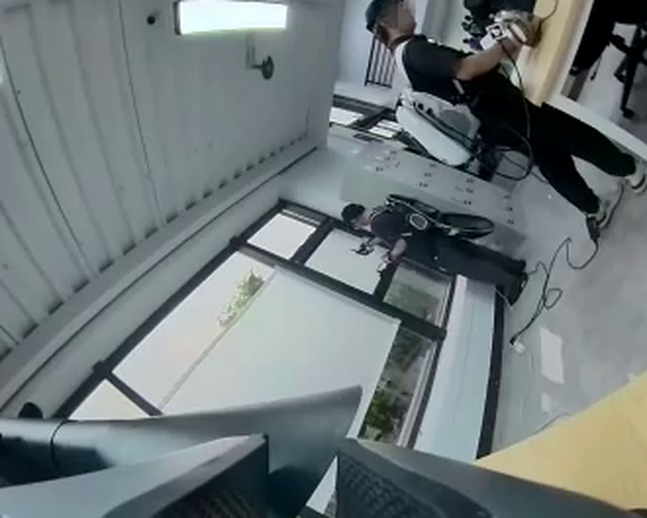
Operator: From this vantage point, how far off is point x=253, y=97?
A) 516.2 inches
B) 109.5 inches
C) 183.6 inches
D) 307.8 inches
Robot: B
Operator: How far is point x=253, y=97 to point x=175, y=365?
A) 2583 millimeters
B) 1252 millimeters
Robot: A
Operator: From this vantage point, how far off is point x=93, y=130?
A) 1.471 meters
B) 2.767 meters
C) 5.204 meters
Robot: A
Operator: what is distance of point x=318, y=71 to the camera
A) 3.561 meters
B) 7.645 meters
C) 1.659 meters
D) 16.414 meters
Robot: A
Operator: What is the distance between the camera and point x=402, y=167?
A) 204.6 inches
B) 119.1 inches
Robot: B
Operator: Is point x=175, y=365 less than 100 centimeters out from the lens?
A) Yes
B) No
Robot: B
